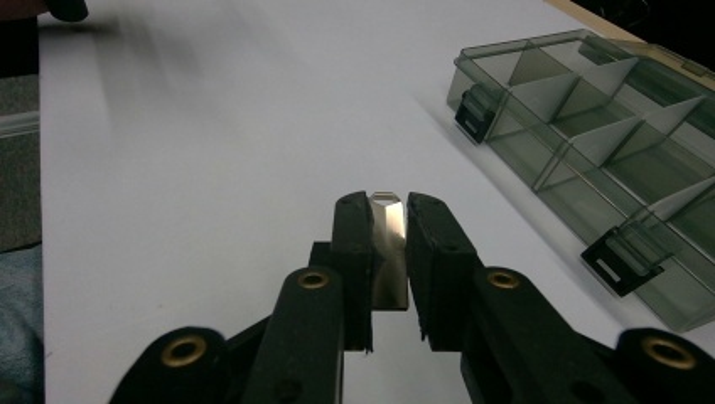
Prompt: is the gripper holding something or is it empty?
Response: it's holding a small shiny metal piece between its fingers.

Prompt: What's the depth of point column 424, row 379 in this frame in cm?
Response: 15.0 cm from the camera.

Prompt: Guess how far the white desk at column 211, row 167 is from the lens. (Unit: cm)
Response: 21.1 cm.

Prompt: Farther one, point column 712, row 292 or point column 690, row 182?
Response: Point column 690, row 182 is further.

Prompt: Find the distance between point column 385, row 152 and the camera. (Unit: cm)
Response: About 23.4 cm from the camera.

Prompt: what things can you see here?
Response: a clear divided box, a shiny metal piece, a white table and black gripper fingers

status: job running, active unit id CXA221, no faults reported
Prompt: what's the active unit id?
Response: CXA221

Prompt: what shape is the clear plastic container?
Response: rectangular and fairly flat

